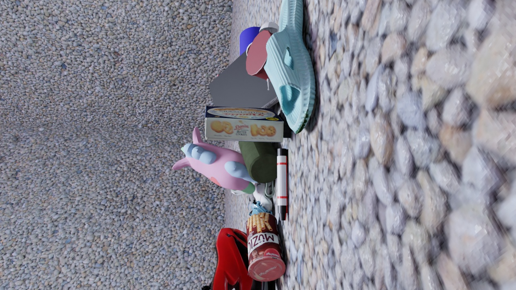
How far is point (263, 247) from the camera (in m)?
0.708
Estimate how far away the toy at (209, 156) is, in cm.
88.7
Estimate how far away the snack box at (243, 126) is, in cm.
72.7
